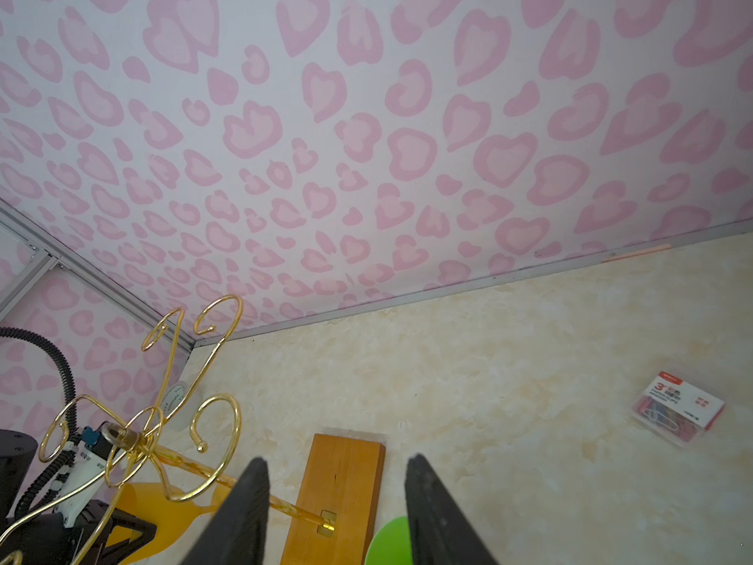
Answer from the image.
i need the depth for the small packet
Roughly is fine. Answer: 322 millimeters
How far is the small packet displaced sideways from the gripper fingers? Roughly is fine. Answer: 344 millimeters right
